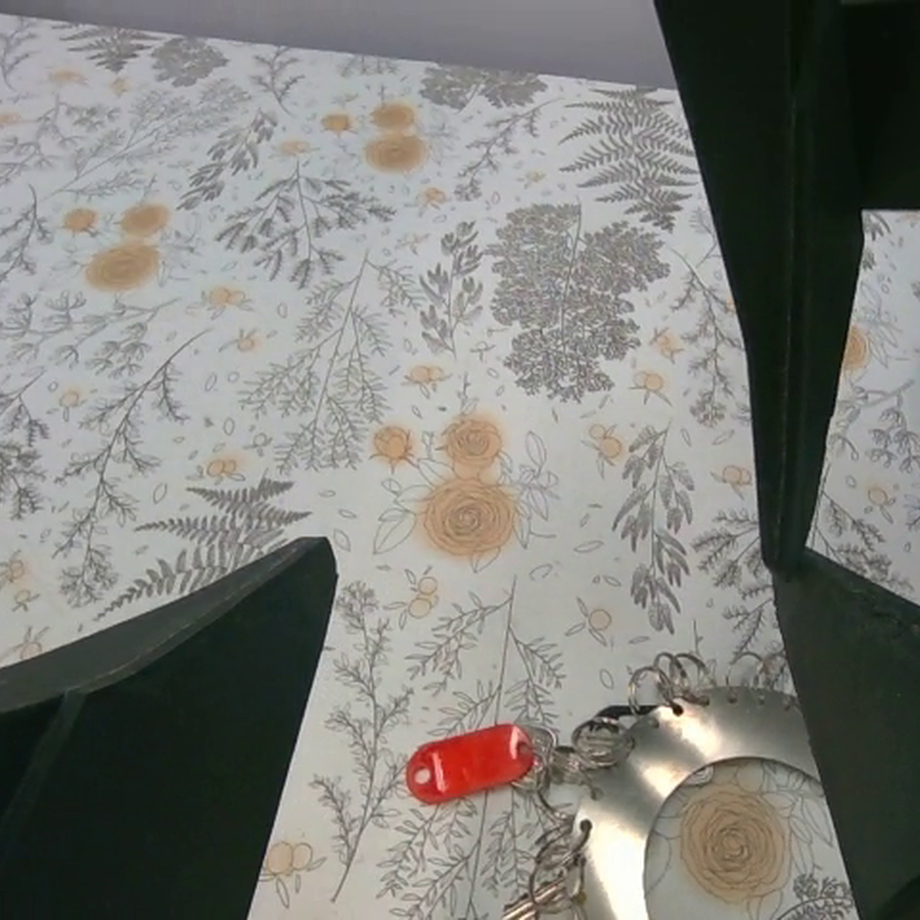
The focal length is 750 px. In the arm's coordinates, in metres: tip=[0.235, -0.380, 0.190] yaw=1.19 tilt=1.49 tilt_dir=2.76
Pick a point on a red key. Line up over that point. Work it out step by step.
Red key: pixel (468, 763)
Spot straight below the gripper: (544, 768)
Gap right in the image ≈ -0.028 m
Gap up in the image ≈ 0.001 m
Image right, in the arm's axes = (cos(yaw), sin(yaw)) = (cos(1.19), sin(1.19)) = (0.372, 0.928)
Image up, in the arm's axes = (-sin(yaw), cos(yaw)) = (-0.928, 0.372)
Move = gap right · image right + gap up · image up = -0.028 · (0.372, 0.928) + 0.001 · (-0.928, 0.372) = (-0.011, -0.026) m
Goal = tip + move = (0.235, -0.380) + (-0.011, -0.026) = (0.224, -0.406) m
Distance to move = √((-0.011)² + (-0.026)²) = 0.028 m
Lined up before moving (within 0.02 m)? 0.028 ≥ 0.02, so no
